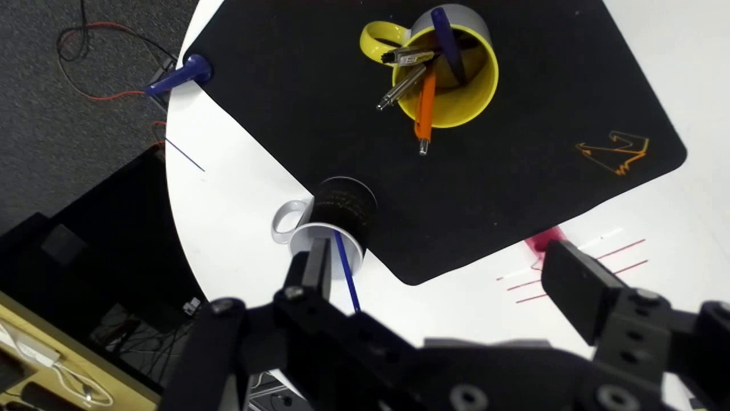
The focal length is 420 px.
Estimate the true distance between the mat at <484, 189> and the spot at pixel <136, 53>. No need to be exact. Reply in plain English.
Answer:
I get 1.30m.
What's the range from the camera to the spot at pixel <136, 53>? No need to be exact. Reply in plain English.
Answer:
It's about 1.32m away.
I want to know how far the mat at <484, 189> is from the camera. No need to be exact. Reply in plain English.
Answer:
0.48m.
How far does the spot at pixel <442, 295> sit from the spot at pixel <359, 95>? No need to be exact. Reply in plain English.
Answer:
Just about 0.32m.
What's the range from the camera to the spot at pixel <507, 205>? No need to be exact. Reply in plain English.
Answer:
0.49m, roughly.
Which of these two is further from the camera: the spot at pixel <442, 295>, the spot at pixel <300, 31>? Reply in plain English.
Answer:
That would be the spot at pixel <442, 295>.
